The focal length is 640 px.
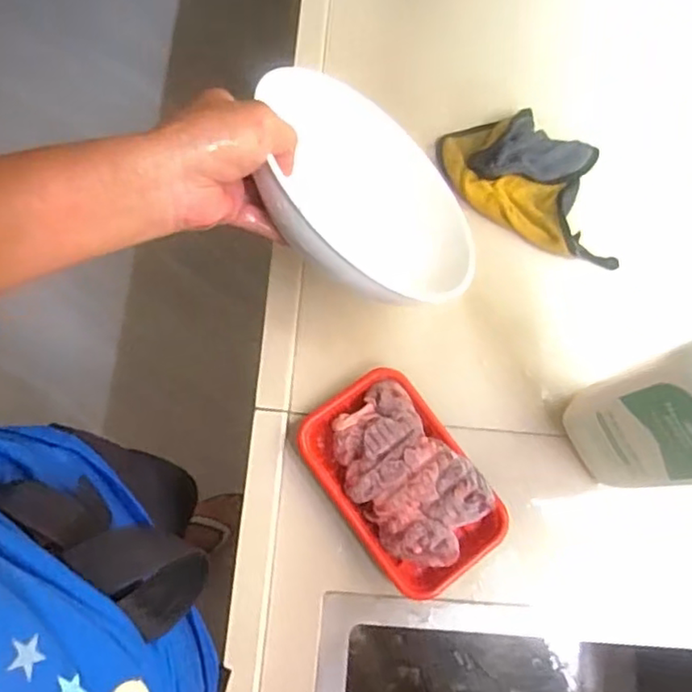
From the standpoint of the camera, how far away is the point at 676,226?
2.847 ft

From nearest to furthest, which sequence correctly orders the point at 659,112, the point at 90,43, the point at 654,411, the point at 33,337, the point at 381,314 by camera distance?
the point at 654,411, the point at 381,314, the point at 659,112, the point at 33,337, the point at 90,43

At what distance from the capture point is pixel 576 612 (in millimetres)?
533

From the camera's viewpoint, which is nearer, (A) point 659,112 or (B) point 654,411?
(B) point 654,411

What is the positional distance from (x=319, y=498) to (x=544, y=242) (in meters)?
0.321

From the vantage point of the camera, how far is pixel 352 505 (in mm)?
529

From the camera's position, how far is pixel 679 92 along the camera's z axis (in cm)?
82.6

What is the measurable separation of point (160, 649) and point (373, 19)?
861 mm

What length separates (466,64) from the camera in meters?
0.897

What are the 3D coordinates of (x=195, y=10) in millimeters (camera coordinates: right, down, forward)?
(-433, -968, 1836)

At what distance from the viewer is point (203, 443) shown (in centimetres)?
141.0

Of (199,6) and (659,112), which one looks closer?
(659,112)

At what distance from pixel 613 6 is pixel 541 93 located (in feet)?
0.427

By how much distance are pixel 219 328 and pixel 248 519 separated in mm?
912

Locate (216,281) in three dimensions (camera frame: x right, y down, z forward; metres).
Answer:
(-0.282, -0.140, 1.387)

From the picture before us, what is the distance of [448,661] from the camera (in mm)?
707

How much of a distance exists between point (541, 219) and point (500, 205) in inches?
1.66

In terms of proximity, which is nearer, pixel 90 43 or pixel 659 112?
pixel 659 112

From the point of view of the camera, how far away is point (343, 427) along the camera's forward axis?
529mm

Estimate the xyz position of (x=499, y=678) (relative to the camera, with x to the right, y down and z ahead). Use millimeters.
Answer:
(167, 361, 691)

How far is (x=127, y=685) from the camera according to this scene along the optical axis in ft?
1.010

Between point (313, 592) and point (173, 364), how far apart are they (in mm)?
978

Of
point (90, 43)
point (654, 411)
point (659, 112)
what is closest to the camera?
point (654, 411)
